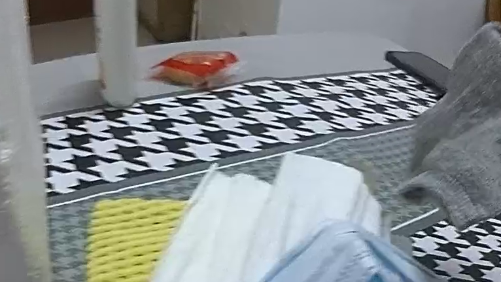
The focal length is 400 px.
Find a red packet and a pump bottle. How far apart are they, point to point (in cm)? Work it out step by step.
Red packet: at (196, 68), depth ~ 39.4 cm
Pump bottle: at (116, 25), depth ~ 31.0 cm
Offset across the image ~ 6.1 cm
Depth offset = 39.4 - 31.0 = 8.4 cm
Straight-line distance = sqrt(offset across the image**2 + depth offset**2) = sqrt(6.1**2 + 8.4**2) = 10.4 cm
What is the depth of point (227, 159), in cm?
30.0
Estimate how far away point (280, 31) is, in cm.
142.5
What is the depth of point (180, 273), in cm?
18.3
